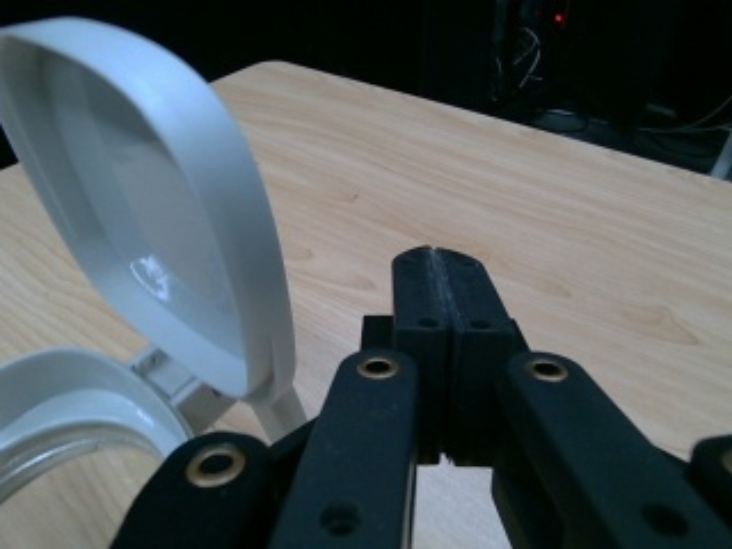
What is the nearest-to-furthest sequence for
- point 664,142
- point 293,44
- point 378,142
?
point 378,142
point 293,44
point 664,142

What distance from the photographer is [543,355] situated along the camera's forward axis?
0.075 metres

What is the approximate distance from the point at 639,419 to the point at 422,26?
1281 millimetres

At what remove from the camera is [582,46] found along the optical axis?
1575 millimetres

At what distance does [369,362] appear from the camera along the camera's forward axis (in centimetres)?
7.6

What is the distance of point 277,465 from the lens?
0.064 metres

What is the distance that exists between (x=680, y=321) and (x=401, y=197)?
0.645ft

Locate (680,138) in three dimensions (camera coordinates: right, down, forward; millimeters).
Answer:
(1080, -468, 1640)

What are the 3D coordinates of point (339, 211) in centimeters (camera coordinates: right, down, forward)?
(-1.8, -4.5, 35.7)

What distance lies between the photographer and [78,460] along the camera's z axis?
0.229 metres

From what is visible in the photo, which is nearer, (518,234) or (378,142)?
(518,234)

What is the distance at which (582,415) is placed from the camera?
61 mm

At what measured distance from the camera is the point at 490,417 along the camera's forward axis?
8.0 centimetres

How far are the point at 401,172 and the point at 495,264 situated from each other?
124 mm

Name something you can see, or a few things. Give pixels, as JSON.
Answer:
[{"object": "raised lid", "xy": [149, 207]}]

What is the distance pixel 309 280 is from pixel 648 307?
0.648 feet

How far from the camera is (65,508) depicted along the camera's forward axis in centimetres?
21.4

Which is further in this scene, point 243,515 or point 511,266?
point 511,266
